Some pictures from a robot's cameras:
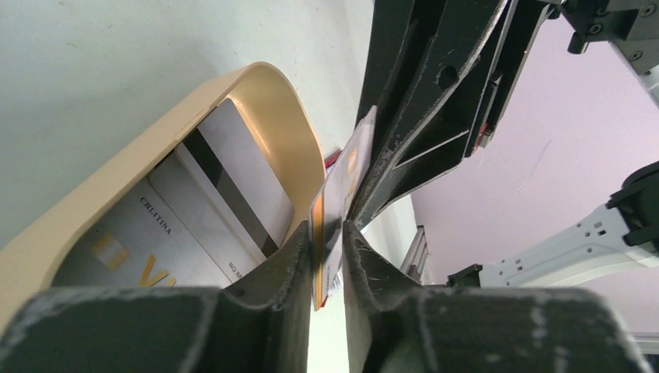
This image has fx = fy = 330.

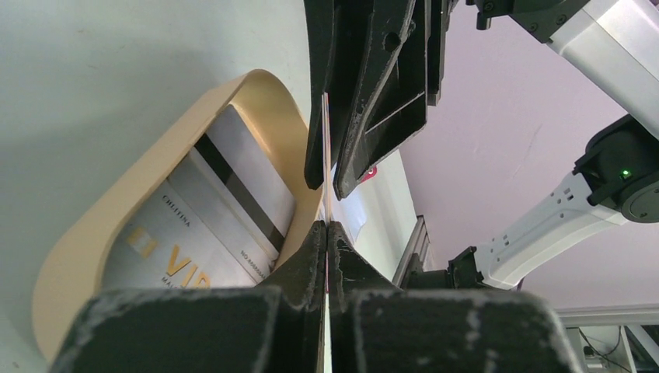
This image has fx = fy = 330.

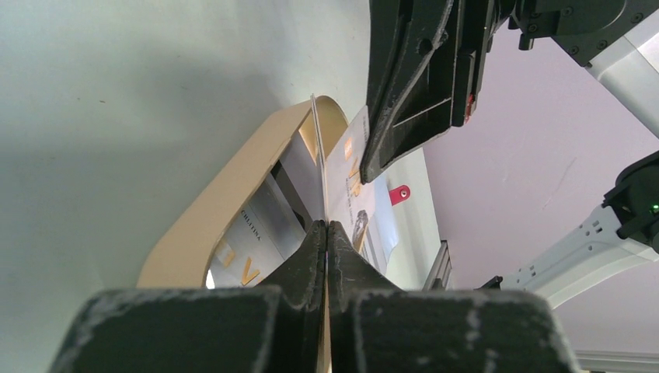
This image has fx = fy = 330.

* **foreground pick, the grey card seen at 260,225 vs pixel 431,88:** the grey card seen at 260,225
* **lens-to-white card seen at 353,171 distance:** 19.3 cm
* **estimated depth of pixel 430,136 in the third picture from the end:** 16.8 cm
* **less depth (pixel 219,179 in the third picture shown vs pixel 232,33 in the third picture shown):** pixel 219,179 in the third picture shown
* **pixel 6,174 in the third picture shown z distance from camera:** 10.3 cm
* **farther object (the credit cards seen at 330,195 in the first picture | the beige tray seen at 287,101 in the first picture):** the beige tray
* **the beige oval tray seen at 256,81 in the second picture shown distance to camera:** 21.5 cm
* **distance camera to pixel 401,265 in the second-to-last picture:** 57.8 cm
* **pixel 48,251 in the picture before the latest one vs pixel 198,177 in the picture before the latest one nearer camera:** pixel 48,251 in the picture before the latest one
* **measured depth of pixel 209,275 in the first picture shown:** 14.9 cm
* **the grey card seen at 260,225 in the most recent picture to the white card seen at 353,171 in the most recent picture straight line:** 6.2 cm
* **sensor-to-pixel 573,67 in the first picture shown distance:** 67.0 cm
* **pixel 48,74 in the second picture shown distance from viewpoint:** 13.7 cm
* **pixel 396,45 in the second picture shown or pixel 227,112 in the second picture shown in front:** pixel 396,45 in the second picture shown
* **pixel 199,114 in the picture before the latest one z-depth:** 17.1 cm
